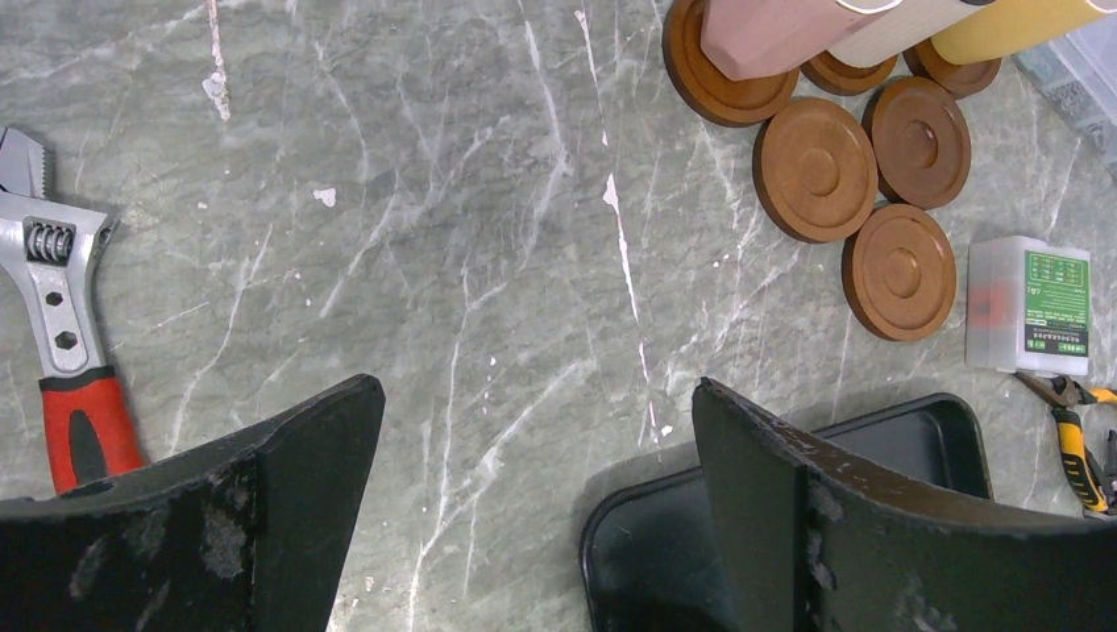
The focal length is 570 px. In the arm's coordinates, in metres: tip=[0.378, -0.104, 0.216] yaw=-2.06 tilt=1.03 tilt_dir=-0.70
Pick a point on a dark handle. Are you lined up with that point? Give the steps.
Dark handle: pixel (91, 433)
Where the gripper would land if lowered vertically: (438, 383)
Offset right in the image ≈ -0.167 m
Offset up in the image ≈ -0.025 m
Image right, in the arm's axes = (cos(yaw), sin(yaw)) = (cos(-2.06), sin(-2.06)) = (-0.470, -0.883)
Image up, in the arm's axes = (-sin(yaw), cos(yaw)) = (0.883, -0.470)
Move = offset right * image right + offset up * image up = -0.167 * (-0.470, -0.883) + (-0.025) * (0.883, -0.470) = (0.056, 0.159) m
Goal = tip + move = (0.378, -0.104) + (0.056, 0.159) = (0.434, 0.055) m
Length of the move = sqrt(0.056^2 + 0.159^2) = 0.169 m
Lined up (within 0.02 m)? 0.169 >= 0.02, so no
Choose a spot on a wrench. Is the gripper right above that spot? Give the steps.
Wrench: pixel (55, 236)
Where the gripper would land if lowered vertically: (438, 383)
Offset right in the image ≈ -0.188 m
Offset up in the image ≈ 0.071 m
Image right, in the arm's axes = (cos(yaw), sin(yaw)) = (cos(-2.06), sin(-2.06)) = (-0.470, -0.883)
Image up, in the arm's axes = (-sin(yaw), cos(yaw)) = (0.883, -0.470)
Move = offset right * image right + offset up * image up = -0.188 * (-0.470, -0.883) + 0.071 * (0.883, -0.470) = (0.151, 0.133) m
Goal = tip + move = (0.378, -0.104) + (0.151, 0.133) = (0.529, 0.029) m
Length of the move = sqrt(0.151^2 + 0.133^2) = 0.201 m
Lined up (within 0.02 m)? 0.201 >= 0.02, so no
